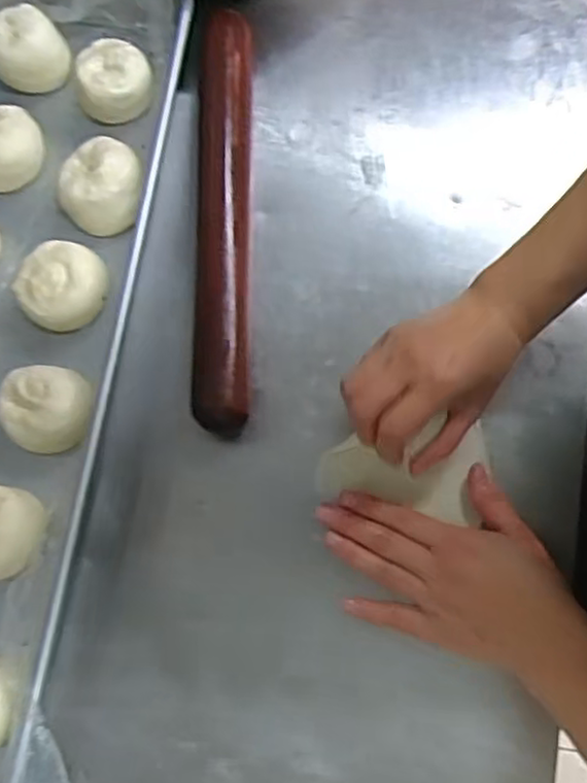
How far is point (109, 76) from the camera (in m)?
0.52
